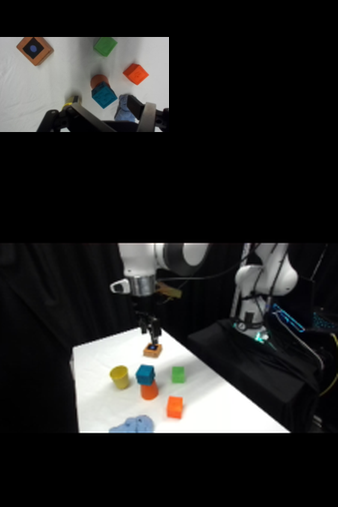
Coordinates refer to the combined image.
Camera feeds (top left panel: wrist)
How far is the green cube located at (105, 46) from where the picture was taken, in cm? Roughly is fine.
approx. 30 centimetres

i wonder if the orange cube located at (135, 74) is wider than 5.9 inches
no

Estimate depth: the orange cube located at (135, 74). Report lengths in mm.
approx. 319 millimetres

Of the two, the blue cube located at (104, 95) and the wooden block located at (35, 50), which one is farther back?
the wooden block

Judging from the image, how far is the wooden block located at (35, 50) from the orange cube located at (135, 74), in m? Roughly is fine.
approx. 0.36 metres

